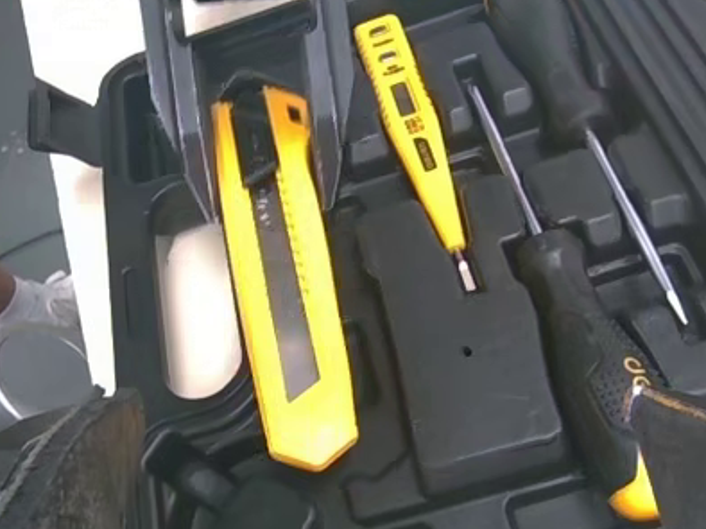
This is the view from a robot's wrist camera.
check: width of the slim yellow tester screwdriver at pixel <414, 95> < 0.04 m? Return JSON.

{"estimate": true}

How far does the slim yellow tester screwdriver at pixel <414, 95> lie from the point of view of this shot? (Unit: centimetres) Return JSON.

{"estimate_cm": 24.5}

